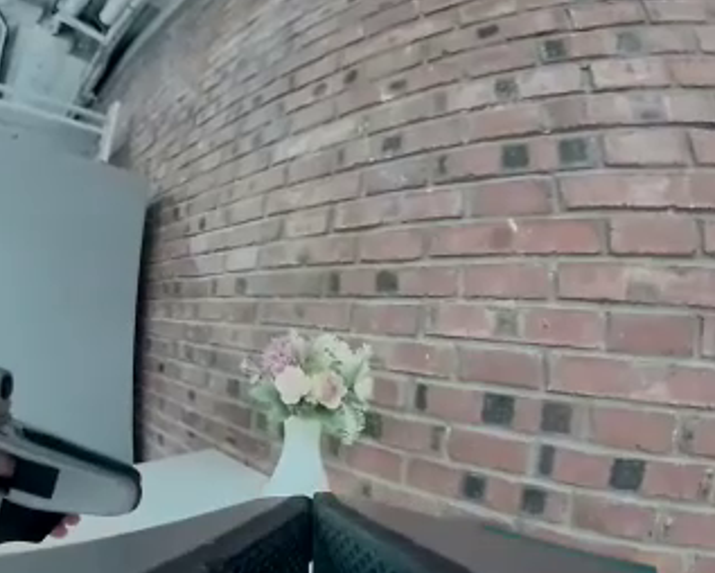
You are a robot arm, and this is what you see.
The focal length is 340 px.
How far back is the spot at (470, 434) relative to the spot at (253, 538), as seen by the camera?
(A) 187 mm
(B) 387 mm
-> B
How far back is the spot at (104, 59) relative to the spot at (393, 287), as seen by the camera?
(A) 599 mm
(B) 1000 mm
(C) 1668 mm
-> B
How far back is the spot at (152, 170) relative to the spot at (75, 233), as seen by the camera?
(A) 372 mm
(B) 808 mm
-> A
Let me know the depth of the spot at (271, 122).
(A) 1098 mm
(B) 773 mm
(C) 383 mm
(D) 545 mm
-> B
